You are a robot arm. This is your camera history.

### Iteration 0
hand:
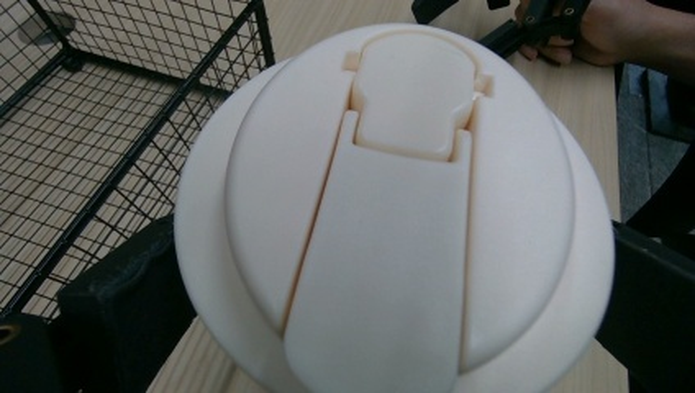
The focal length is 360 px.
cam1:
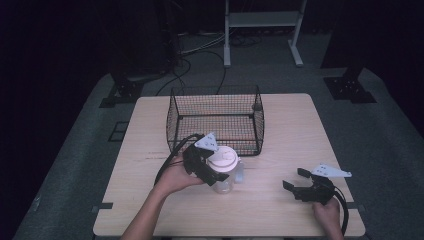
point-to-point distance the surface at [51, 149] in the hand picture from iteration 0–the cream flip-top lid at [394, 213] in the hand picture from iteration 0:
0.32 m

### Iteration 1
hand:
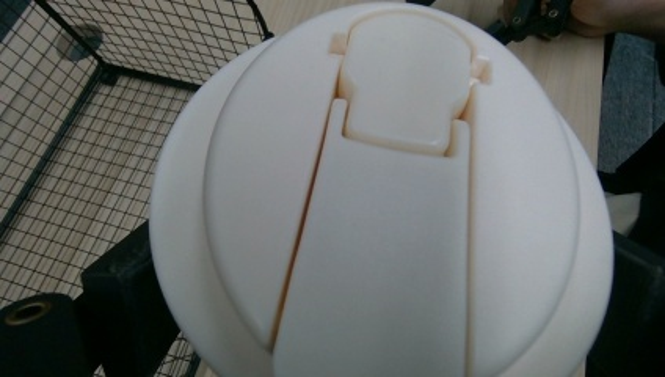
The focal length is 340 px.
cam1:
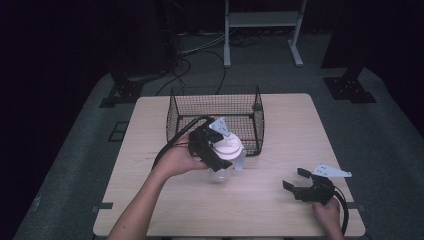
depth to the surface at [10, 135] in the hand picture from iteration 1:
0.33 m
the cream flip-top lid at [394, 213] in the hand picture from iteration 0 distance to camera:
0.05 m
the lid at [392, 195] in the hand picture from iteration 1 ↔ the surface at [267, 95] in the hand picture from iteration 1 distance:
0.03 m
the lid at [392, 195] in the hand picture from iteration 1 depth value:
0.06 m
